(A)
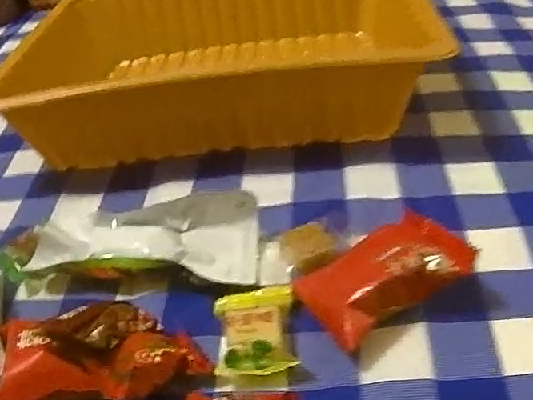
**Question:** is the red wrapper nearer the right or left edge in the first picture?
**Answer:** right

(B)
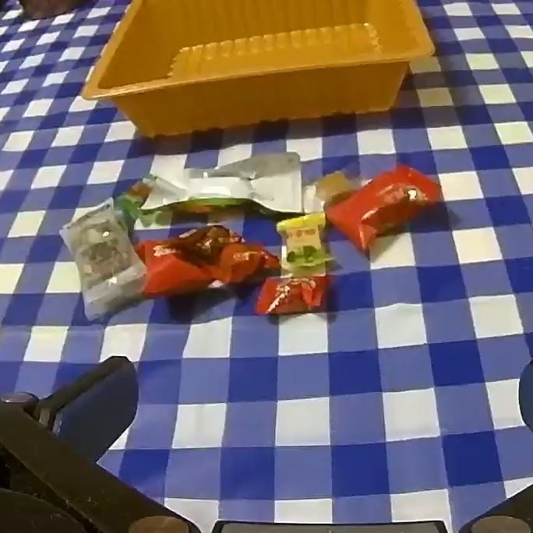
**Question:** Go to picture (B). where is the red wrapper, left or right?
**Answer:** right

